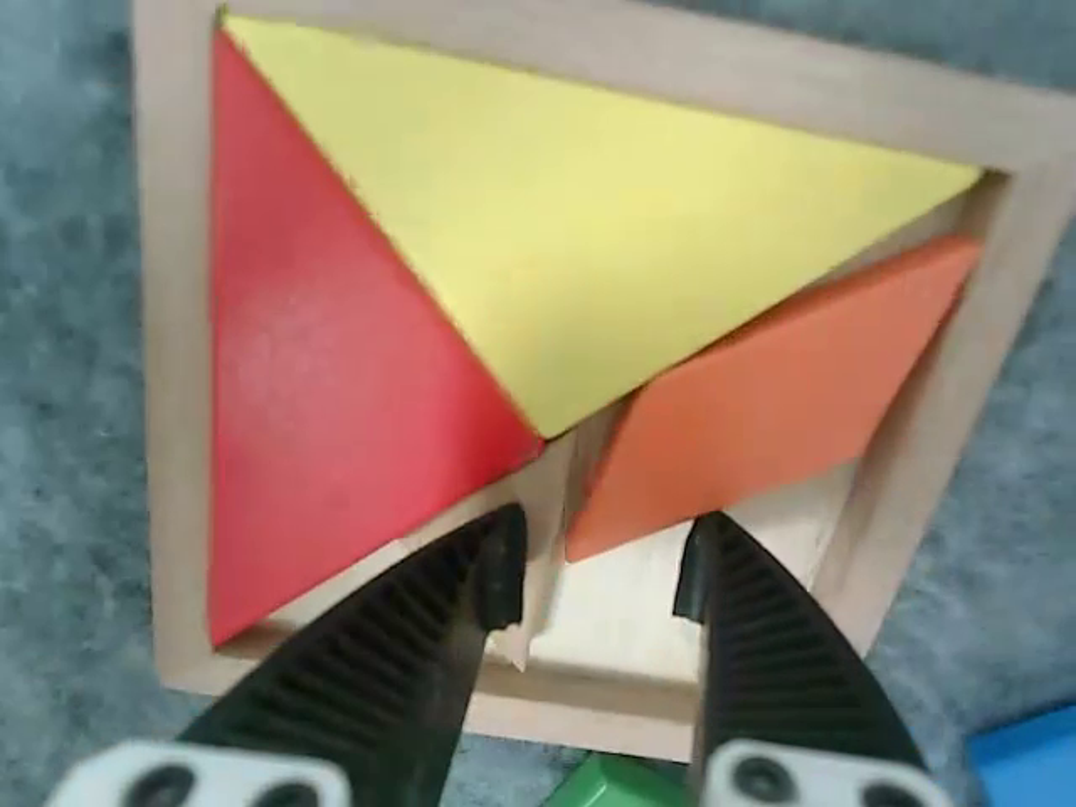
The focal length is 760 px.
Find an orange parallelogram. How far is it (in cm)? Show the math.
Pixel: (774, 406)
Endpoints: (569, 523), (956, 302)
Apparent span = sqrt((956 - 569)^2 + (523 - 302)^2) = 446 px
Real span: about 7.7 cm
Depth = focal length * real span / apparent span = 760 * 7.7 / 446 = 13.1 cm
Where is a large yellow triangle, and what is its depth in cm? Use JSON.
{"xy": [589, 236], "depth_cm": 12.4}
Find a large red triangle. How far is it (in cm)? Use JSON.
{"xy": [321, 406], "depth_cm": 14.3}
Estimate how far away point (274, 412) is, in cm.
14.5
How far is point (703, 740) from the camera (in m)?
0.079
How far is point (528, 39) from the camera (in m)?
0.110
